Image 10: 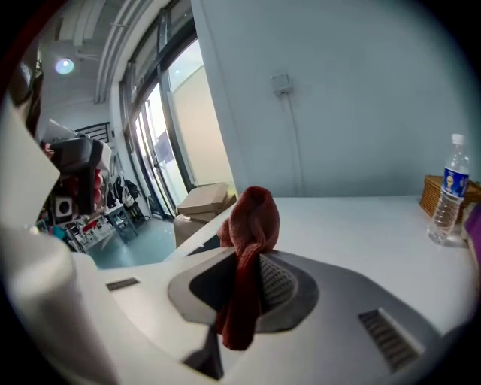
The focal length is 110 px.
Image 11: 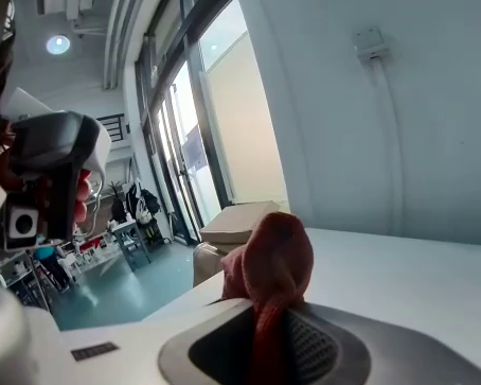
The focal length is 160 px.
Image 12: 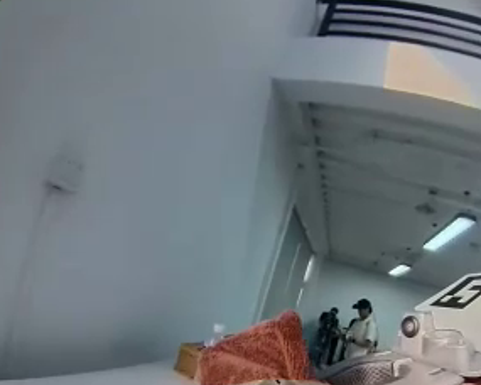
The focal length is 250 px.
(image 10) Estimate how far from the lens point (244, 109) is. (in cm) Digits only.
47.0
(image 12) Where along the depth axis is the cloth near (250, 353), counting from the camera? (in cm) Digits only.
13.2
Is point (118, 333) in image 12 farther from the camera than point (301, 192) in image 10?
Yes.
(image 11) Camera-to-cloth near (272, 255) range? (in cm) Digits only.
9.7
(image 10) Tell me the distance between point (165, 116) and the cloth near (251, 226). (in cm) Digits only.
167.5
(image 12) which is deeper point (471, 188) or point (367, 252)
point (367, 252)
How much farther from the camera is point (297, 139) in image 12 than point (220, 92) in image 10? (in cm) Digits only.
168.5
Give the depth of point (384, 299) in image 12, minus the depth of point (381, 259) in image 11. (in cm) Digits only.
338.4
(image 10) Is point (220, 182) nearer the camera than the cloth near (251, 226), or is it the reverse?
cloth near (251, 226)
